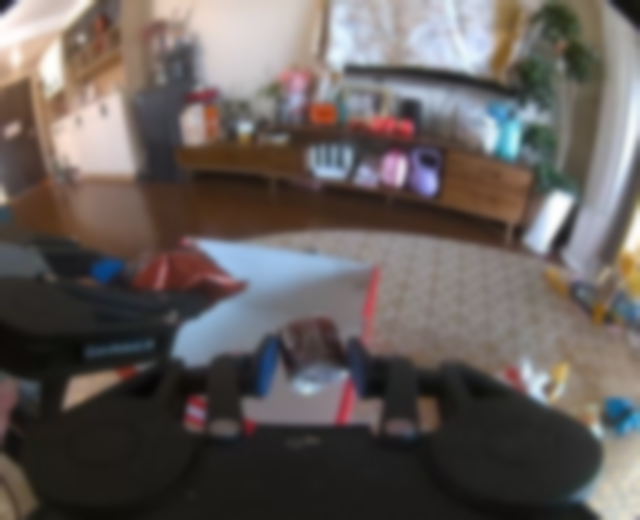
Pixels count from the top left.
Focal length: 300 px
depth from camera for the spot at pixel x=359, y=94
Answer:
166.8 cm
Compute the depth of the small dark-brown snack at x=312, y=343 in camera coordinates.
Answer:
13.6 cm
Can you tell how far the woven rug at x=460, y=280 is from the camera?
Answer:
48.7 cm
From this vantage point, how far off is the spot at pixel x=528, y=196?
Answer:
125.8 cm
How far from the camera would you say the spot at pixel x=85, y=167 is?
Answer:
291.7 cm
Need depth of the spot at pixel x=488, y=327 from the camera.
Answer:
39.7 cm
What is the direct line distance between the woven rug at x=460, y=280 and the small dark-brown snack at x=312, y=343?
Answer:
43.9 cm
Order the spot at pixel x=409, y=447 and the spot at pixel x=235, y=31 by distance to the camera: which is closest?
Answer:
the spot at pixel x=409, y=447
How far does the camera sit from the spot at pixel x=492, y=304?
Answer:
43.5 cm
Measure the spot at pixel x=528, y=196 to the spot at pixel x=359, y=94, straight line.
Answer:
120.4 cm
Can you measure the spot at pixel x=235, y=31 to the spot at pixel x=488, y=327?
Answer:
244.8 cm
